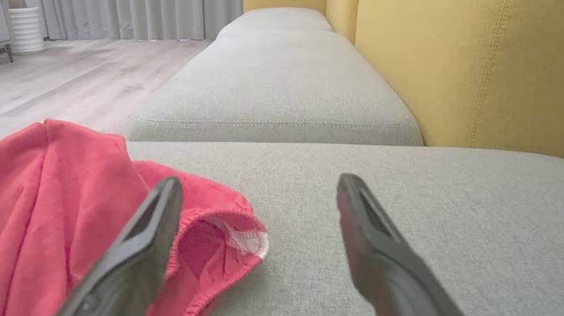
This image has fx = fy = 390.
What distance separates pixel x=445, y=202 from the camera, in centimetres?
36.4 centimetres.

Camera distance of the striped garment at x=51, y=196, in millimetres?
215 millimetres.

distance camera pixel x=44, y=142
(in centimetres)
23.6 centimetres.

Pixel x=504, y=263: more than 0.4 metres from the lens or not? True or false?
False.

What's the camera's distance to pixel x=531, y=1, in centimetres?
54.0 centimetres.

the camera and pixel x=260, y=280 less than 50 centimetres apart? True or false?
True.

